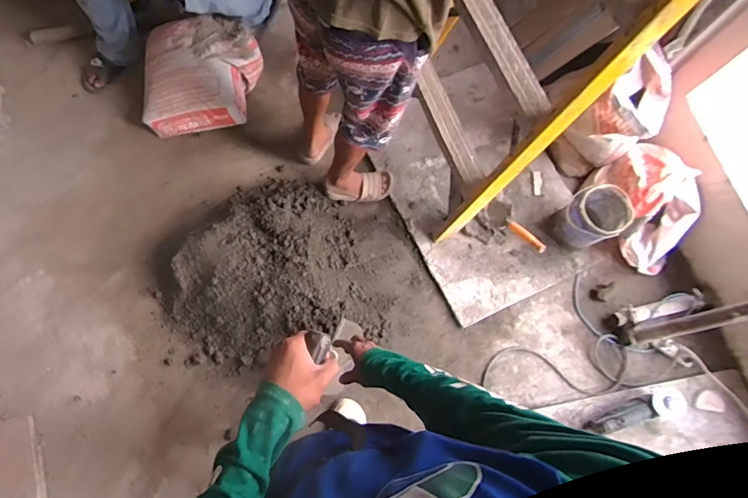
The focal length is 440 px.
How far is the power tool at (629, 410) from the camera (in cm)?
144.5
